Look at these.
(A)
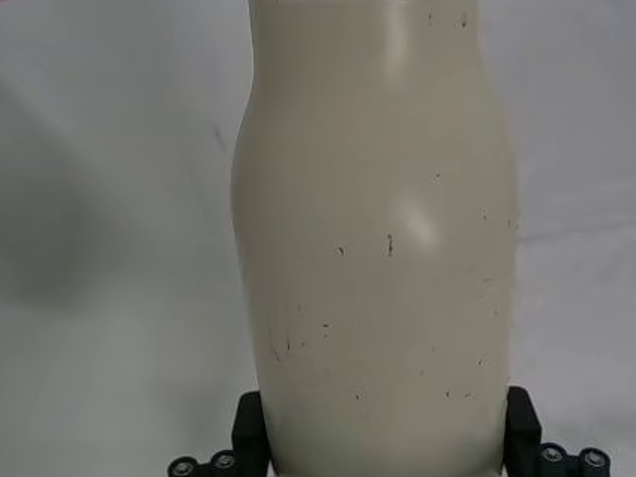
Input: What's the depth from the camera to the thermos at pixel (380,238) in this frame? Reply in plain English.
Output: That's 11.7 centimeters.
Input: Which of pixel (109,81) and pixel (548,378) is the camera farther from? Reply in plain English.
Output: My answer is pixel (548,378).
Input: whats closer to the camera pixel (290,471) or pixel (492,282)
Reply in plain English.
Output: Pretty sure it's pixel (492,282).
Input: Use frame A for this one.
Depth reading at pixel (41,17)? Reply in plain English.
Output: Approximately 24.1 centimeters.
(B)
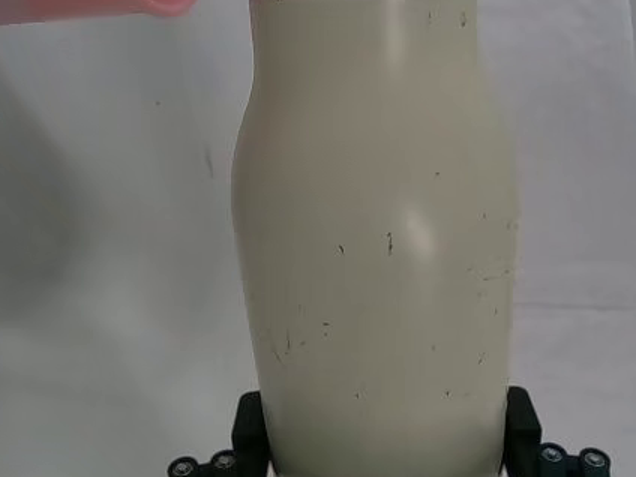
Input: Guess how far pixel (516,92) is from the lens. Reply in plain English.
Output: Looks like 51.3 centimeters.
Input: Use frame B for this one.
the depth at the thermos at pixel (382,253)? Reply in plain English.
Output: Depth: 11.9 centimeters.
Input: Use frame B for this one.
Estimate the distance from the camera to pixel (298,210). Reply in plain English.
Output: I'd estimate 12.0 centimeters.
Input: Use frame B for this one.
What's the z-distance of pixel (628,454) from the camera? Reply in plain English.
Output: That's 50.3 centimeters.
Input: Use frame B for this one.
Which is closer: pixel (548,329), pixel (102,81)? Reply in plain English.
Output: Pixel (102,81) is nearer the lens.
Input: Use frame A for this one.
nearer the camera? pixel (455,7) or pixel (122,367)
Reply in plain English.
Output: Pixel (455,7) is closer to the camera.
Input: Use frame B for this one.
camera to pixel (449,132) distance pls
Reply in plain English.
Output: The depth is 11.5 centimeters.
